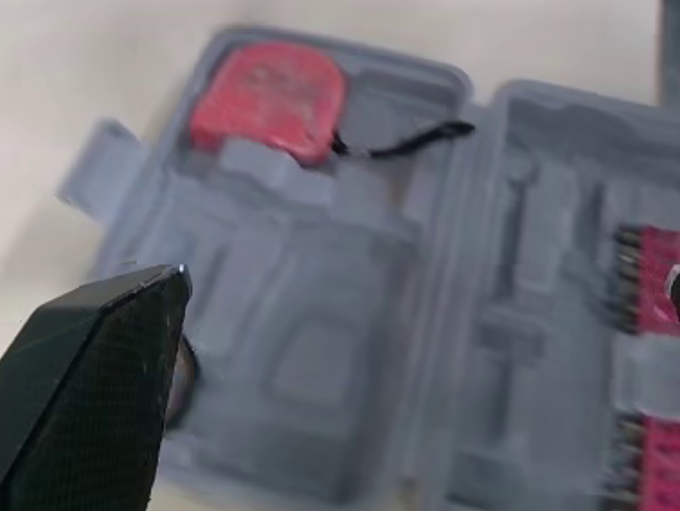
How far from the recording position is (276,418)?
0.238 meters

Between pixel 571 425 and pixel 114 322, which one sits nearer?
pixel 114 322

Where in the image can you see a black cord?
(420, 139)

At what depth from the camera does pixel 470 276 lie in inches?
10.13

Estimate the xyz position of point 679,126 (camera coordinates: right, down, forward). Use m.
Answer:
(0.145, -0.055, 0.297)

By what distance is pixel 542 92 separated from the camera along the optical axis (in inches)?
11.93

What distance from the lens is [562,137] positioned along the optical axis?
30.2 cm

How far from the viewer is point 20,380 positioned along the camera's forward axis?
6.8 centimetres

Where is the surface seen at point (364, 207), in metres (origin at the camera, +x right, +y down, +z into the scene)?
(0.009, -0.019, 0.281)

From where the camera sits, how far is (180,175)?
0.285 m

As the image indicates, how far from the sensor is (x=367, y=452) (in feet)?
0.759

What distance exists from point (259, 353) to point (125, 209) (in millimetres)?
75

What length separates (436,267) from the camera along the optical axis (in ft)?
0.855

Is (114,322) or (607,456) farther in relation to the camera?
(607,456)

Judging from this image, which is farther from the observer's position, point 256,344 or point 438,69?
point 438,69

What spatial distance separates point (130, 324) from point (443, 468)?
16.0 cm

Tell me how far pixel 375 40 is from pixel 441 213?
0.383 feet

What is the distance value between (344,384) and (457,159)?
0.104 metres
